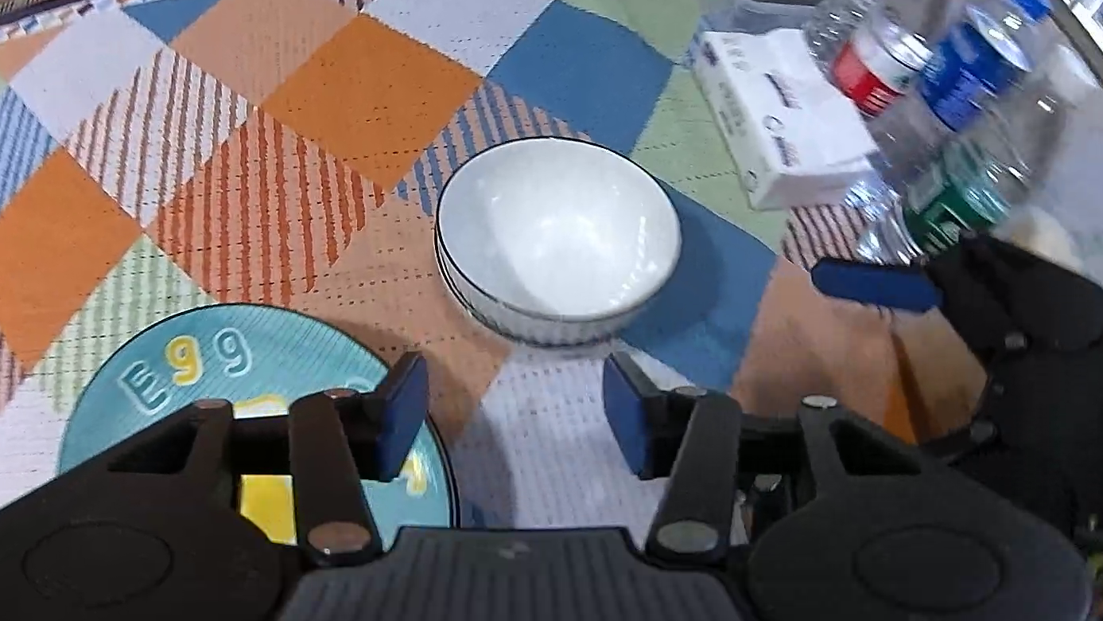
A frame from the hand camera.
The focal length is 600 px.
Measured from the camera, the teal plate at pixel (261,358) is 28 cm away.
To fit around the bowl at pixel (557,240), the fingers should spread 12 cm.
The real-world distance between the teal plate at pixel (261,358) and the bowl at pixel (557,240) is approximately 17 cm.
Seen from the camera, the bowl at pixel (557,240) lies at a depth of 33 cm.
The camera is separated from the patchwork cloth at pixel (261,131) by 38 cm.
